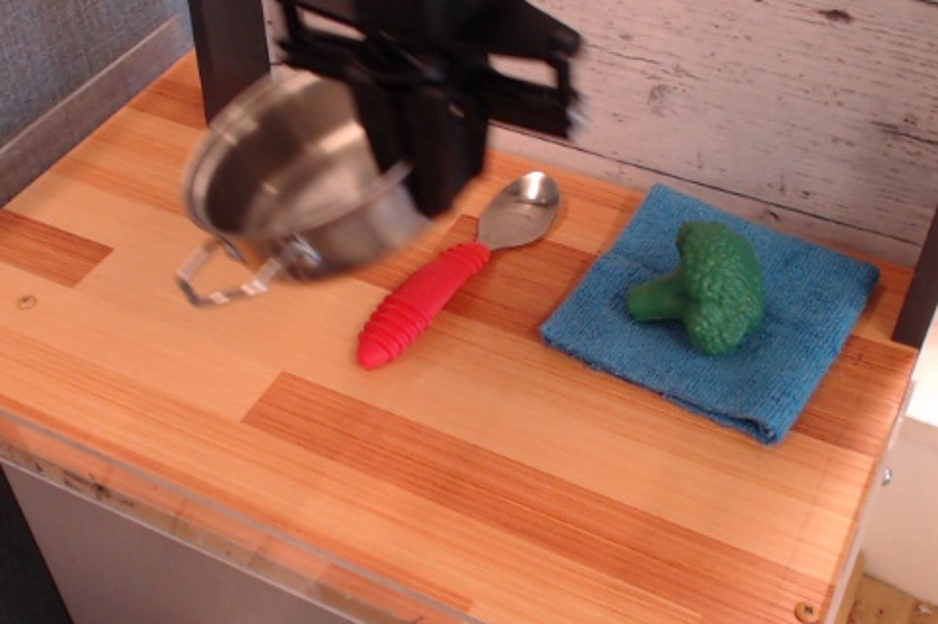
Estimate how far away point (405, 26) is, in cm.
32.7
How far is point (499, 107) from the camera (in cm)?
33.8
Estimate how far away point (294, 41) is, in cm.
36.3
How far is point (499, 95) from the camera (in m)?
0.335
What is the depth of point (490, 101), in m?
0.338
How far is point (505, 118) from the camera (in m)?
0.340
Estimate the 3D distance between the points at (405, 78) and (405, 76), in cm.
0.1
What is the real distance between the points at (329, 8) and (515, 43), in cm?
5.8
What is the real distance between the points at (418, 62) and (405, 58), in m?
0.005
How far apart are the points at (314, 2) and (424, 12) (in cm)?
4.1
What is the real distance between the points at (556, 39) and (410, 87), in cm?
5.2
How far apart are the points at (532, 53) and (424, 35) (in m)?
0.032
